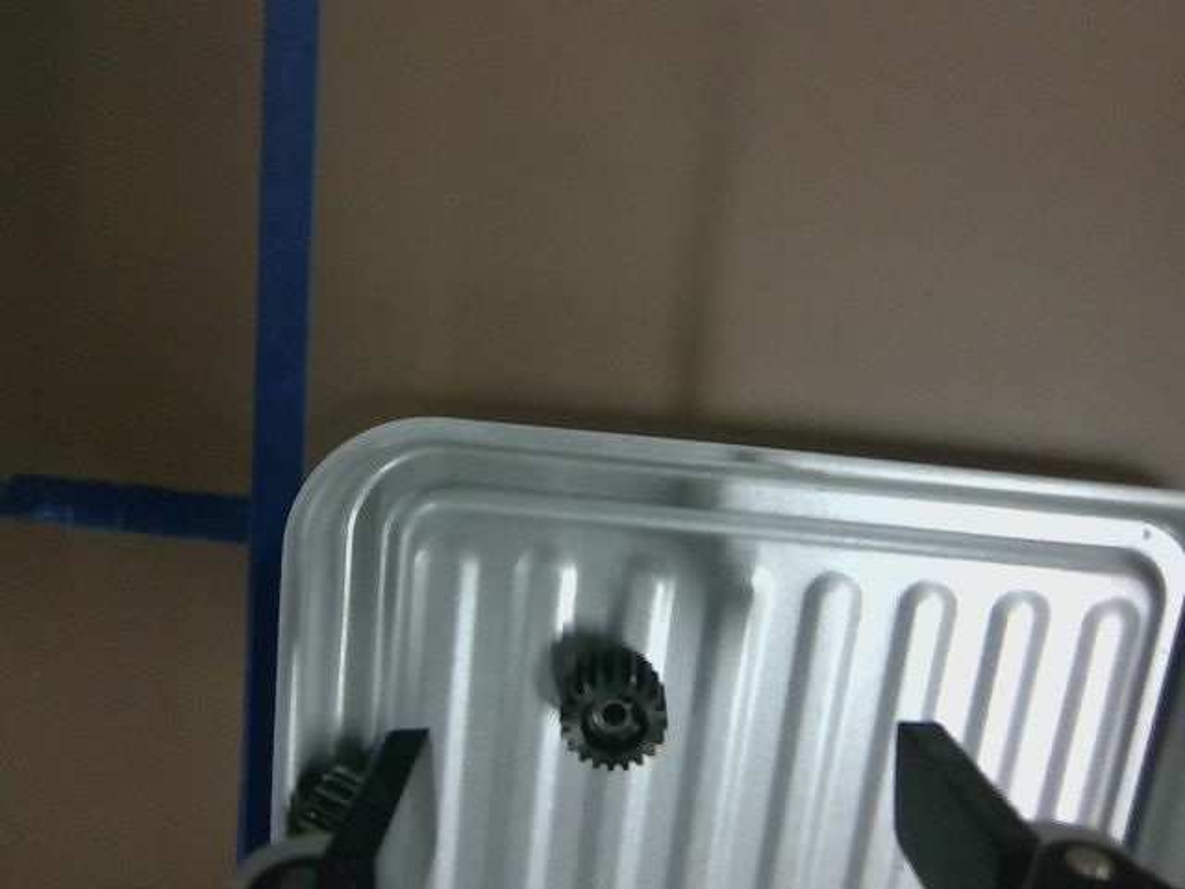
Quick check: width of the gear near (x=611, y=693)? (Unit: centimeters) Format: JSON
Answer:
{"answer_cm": 2.1}
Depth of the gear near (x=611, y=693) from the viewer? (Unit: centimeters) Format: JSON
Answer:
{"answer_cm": 17.2}
